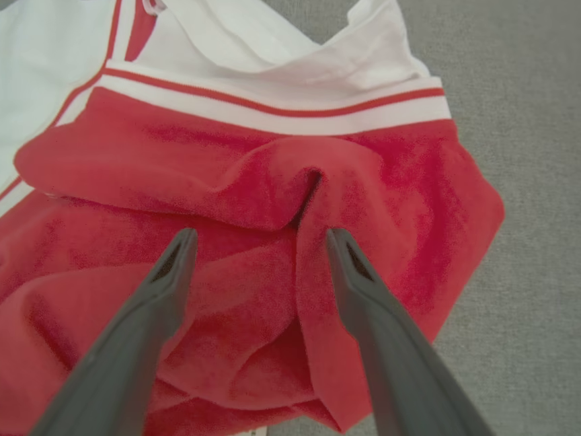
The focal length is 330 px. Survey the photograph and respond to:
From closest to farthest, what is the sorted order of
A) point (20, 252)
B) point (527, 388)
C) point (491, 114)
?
point (20, 252)
point (527, 388)
point (491, 114)

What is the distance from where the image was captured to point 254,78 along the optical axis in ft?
0.46

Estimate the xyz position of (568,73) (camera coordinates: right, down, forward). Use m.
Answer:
(0.143, -0.074, 0.173)

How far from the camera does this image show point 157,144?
0.13m

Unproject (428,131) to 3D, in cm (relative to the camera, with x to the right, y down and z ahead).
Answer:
(5.7, -3.6, 14.0)

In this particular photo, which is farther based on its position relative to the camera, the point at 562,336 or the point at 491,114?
the point at 491,114

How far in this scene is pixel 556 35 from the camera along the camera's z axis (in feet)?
0.59

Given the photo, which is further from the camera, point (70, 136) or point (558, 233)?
point (558, 233)

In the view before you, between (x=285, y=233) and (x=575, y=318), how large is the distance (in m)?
0.12

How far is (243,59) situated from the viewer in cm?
14.2

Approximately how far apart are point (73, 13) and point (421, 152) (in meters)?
0.19

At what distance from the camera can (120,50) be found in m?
0.15

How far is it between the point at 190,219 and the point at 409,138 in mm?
95

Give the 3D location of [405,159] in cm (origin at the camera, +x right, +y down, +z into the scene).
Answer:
(4.7, -2.4, 13.9)

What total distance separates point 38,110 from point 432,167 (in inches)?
7.33

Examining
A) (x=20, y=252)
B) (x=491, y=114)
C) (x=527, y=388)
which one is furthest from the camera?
(x=491, y=114)

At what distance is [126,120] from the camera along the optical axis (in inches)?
5.23

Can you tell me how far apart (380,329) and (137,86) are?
13.4cm

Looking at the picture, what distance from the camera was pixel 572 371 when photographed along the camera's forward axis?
0.14 meters

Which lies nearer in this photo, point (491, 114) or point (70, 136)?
point (70, 136)

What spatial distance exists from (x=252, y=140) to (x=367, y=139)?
4.8 cm

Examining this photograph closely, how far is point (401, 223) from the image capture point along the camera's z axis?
13.2cm

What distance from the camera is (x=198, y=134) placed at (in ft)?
0.44
